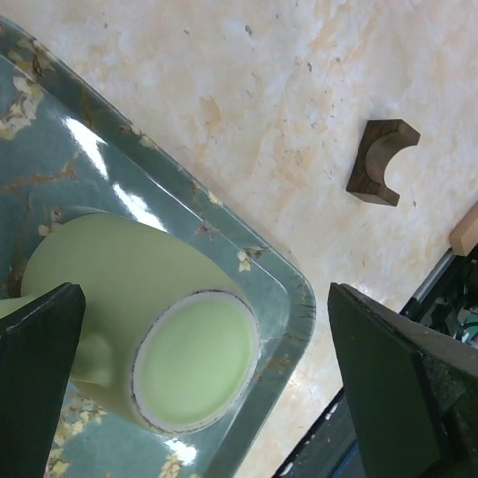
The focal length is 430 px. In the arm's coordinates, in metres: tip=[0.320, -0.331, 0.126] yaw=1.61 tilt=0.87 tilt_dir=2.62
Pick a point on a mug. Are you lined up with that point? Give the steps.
Mug: pixel (153, 299)
Where the gripper would land if lowered vertically: (204, 294)
Gap right in the image ≈ -0.020 m
Gap up in the image ≈ 0.002 m
Image right, in the arm's axes = (cos(yaw), sin(yaw)) = (cos(1.61), sin(1.61)) = (-0.039, 0.999)
Image up, in the arm's axes = (-sin(yaw), cos(yaw)) = (-0.999, -0.039)
Move = gap right × image right + gap up × image up = -0.020 × (-0.039, 0.999) + 0.002 × (-0.999, -0.039) = (-0.001, -0.020) m
Target = tip + move = (0.320, -0.331) + (-0.001, -0.020) = (0.319, -0.351) m
Distance to move = √((-0.001)² + (-0.020)²) = 0.02002 m
Lined up (within 0.02 m)? 0.02002 ≥ 0.02, so no
